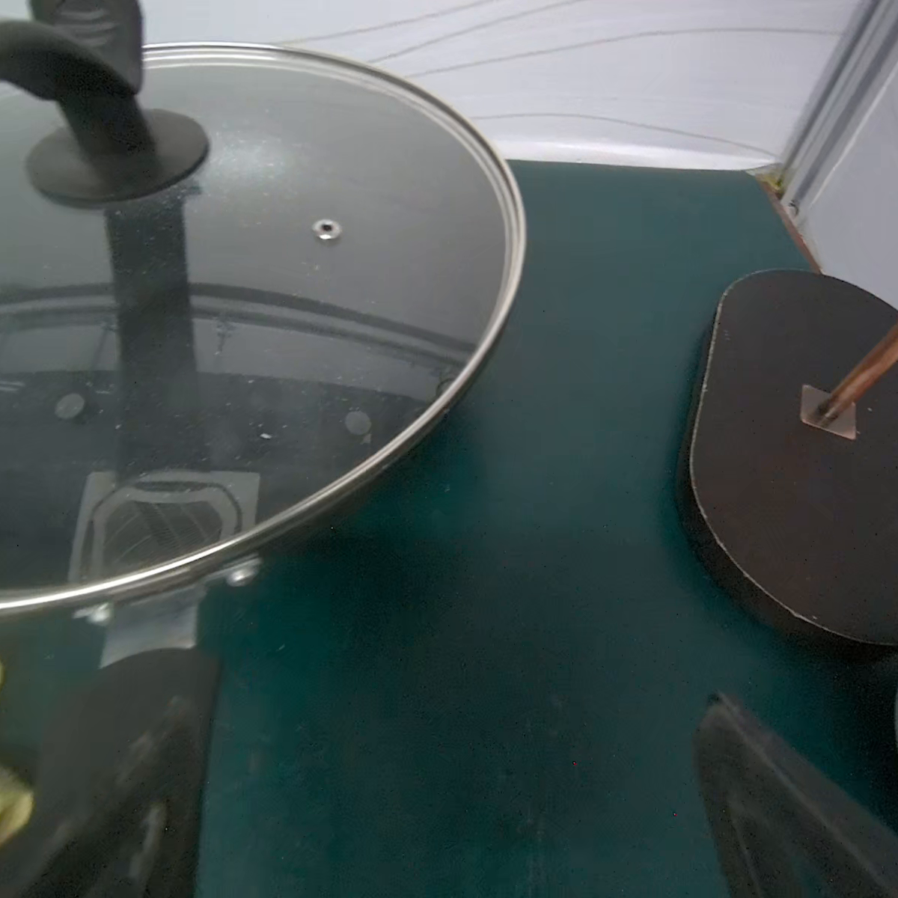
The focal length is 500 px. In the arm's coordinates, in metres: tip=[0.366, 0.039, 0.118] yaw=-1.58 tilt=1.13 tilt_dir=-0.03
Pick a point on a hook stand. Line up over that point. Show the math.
Hook stand: at (812, 506)
Going straight down, the gripper lands at: (424, 791)
Error right in the image ≈ 0.167 m
Error up in the image ≈ 0.099 m
Image right, in the arm's axes = (cos(yaw), sin(yaw)) = (cos(-1.58), sin(-1.58)) = (-0.009, -1.000)
Image up, in the arm's axes = (-sin(yaw), cos(yaw)) = (1.000, -0.009)
Move = error right × image right + error up × image up = 0.167 × (-0.009, -1.000) + 0.099 × (1.000, -0.009) = (0.097, -0.168) m
Target = tip + move = (0.366, 0.039) + (0.097, -0.168) = (0.463, -0.129) m
Length of the move = √(0.097² + (-0.168)²) = 0.194 m
Lined up before the move (within 0.02 m)? 0.194 ≥ 0.02, so no
